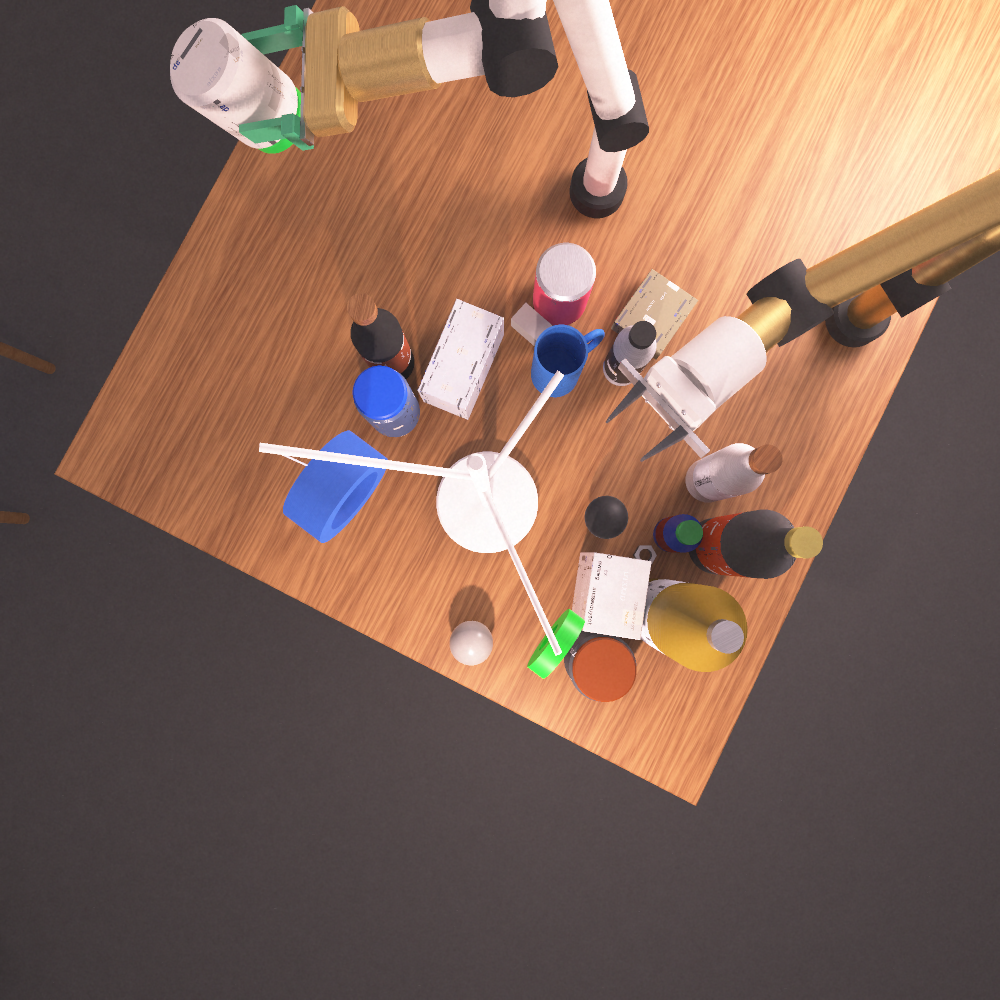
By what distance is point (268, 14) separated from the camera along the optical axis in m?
1.948

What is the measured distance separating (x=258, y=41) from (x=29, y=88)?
5.704 ft

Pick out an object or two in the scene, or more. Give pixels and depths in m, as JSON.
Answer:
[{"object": "box", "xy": [611, 594], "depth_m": 0.849}, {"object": "block", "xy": [529, 323], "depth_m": 0.996}]

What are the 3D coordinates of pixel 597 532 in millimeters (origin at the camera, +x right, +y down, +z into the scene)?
(126, 42, 965)

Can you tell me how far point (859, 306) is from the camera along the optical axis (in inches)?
37.76

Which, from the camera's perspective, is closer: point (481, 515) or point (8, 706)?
point (481, 515)

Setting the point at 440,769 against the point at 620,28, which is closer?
the point at 620,28

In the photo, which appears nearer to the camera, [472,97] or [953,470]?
[472,97]

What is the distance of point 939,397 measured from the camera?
6.136ft

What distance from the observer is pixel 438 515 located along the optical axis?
999 millimetres

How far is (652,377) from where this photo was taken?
689 mm

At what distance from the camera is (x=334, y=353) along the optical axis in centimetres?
102.7

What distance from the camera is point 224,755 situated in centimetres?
181.2

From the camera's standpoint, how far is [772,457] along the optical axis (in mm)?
782

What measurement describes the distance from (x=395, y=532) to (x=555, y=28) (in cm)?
74.5

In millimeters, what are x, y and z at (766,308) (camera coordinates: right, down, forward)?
(255, -183, 716)

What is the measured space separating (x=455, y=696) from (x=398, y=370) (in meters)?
1.070

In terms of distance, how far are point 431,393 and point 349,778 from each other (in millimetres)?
1212
